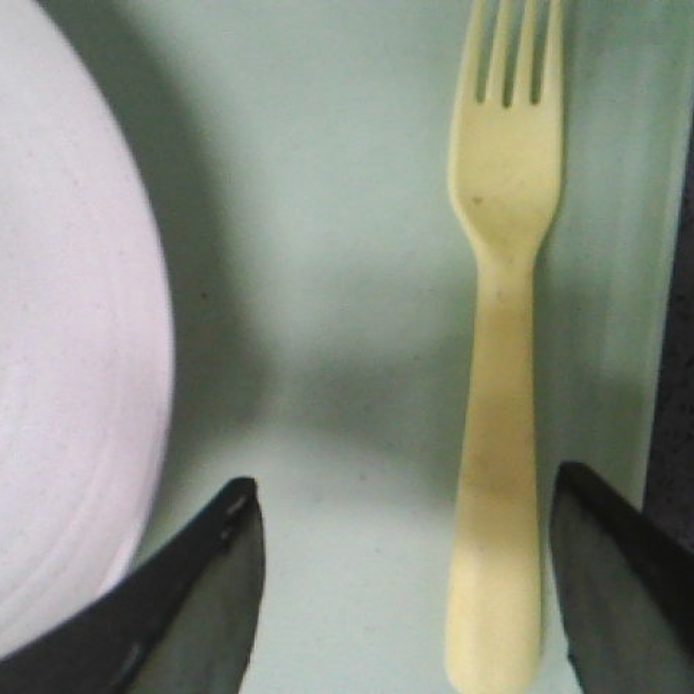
Cam-frame gripper up/down to face the fork	Up
lateral gap from the jaws to the fork	Right 2 centimeters
the fork along-axis distance ahead of gripper	6 centimeters
